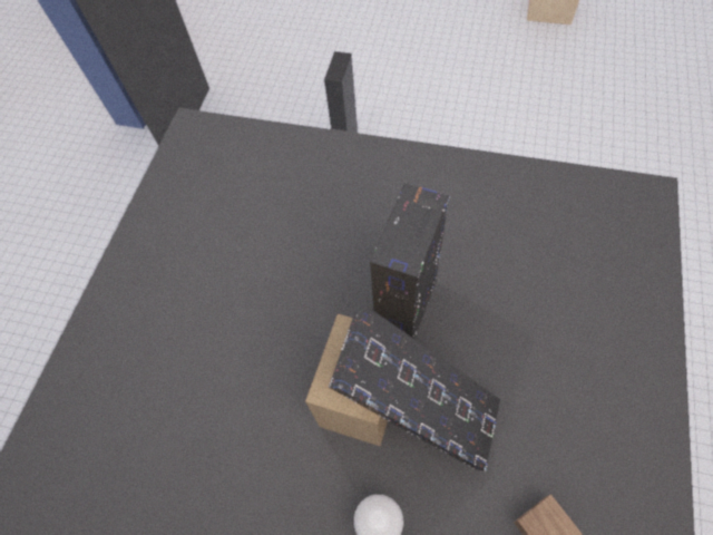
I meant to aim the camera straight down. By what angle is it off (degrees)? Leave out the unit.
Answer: 29
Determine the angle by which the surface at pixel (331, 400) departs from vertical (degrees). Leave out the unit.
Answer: 90
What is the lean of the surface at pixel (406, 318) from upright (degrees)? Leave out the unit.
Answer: 0
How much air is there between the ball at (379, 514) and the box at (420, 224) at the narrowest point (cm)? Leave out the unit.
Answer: 20
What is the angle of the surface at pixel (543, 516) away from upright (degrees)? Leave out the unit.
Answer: 90
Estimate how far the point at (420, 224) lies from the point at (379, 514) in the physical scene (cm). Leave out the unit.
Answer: 33
